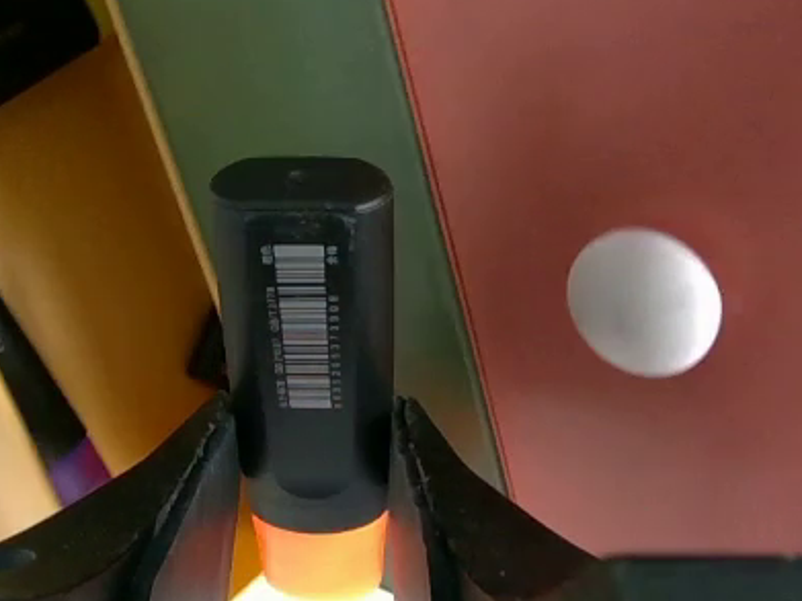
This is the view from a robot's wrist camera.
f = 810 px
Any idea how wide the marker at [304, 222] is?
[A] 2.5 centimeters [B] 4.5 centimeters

A

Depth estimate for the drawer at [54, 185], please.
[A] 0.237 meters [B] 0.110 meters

A

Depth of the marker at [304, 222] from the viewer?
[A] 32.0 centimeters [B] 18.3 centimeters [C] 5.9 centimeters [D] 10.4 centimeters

D

